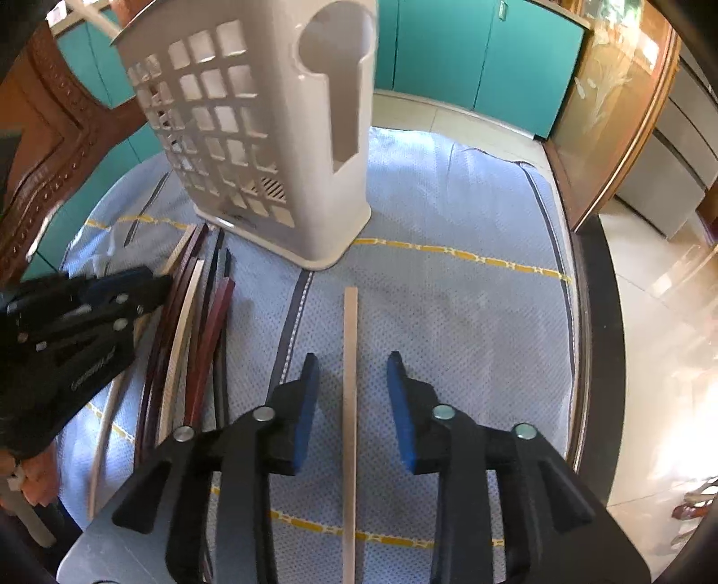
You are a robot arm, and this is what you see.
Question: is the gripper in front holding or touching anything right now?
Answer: No, its jaws are open and not gripping anything.

Question: Which one is less deep in the scene, the blue cloth at 448,314 or the spot at pixel 268,182?
Answer: The spot at pixel 268,182

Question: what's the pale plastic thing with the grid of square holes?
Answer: It's a plastic basket, like a utensil holder.

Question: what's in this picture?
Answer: A wrist-camera view of an open black gripper over a blue cloth-covered surface with a few thin sticks and a pale plastic basket on it, another black gripper at the left, and teal cabinets in the background.

